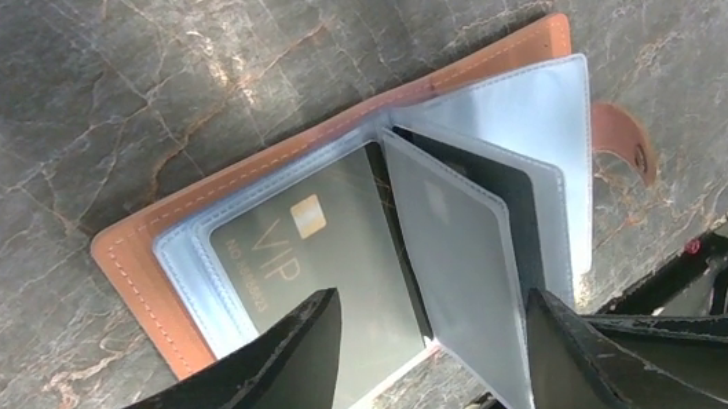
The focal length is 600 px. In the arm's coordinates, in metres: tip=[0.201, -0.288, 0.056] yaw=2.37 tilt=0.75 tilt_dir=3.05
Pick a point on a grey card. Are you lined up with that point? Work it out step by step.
Grey card: at (322, 256)
Where the gripper would land if lowered straight down: (356, 246)
Offset right in the picture: about -0.011 m
Offset up in the picture: about -0.001 m
Picture right, in the arm's axes = (cos(yaw), sin(yaw)) = (cos(2.37), sin(2.37)) = (-0.717, 0.697)
Picture up, in the arm's axes = (-sin(yaw), cos(yaw)) = (-0.697, -0.717)
Move = offset right * picture right + offset up * picture up = -0.011 * (-0.717, 0.697) + (-0.001) * (-0.697, -0.717) = (0.009, -0.007) m
New position = tip + move = (0.201, -0.288) + (0.009, -0.007) = (0.210, -0.295) m
Distance to move = sqrt(0.009^2 + (-0.007)^2) = 0.011 m
Lined up (within 0.02 m)? 0.011 < 0.02, so yes
